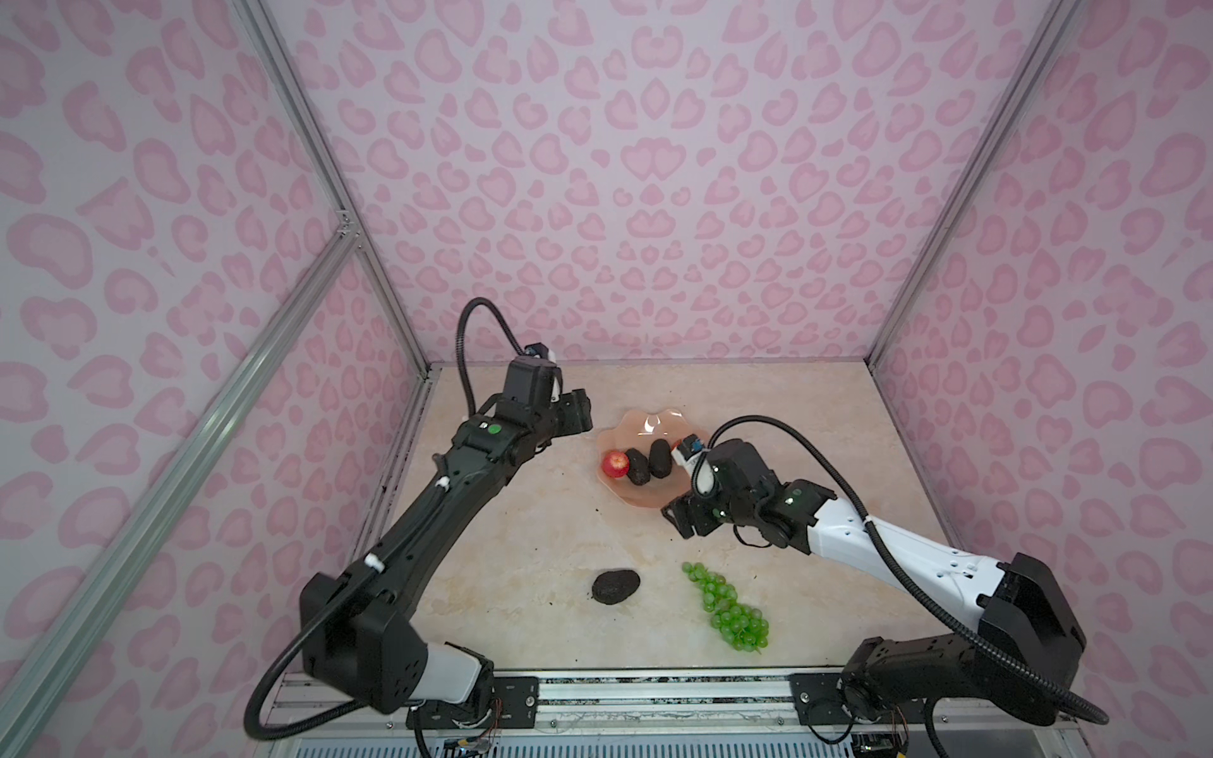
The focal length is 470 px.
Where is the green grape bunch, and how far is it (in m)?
(745, 627), 0.786 m
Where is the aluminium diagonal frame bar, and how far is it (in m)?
(148, 523), 0.528 m
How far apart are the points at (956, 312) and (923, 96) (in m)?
0.42
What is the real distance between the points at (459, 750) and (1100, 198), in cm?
125.9
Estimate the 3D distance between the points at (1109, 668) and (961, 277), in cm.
69.2
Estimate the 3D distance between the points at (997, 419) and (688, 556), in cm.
63.2
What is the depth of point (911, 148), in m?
0.87
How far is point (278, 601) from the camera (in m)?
0.77
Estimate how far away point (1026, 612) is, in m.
0.47
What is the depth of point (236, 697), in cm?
68.7
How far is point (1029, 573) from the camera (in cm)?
43.6
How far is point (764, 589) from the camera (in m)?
0.86
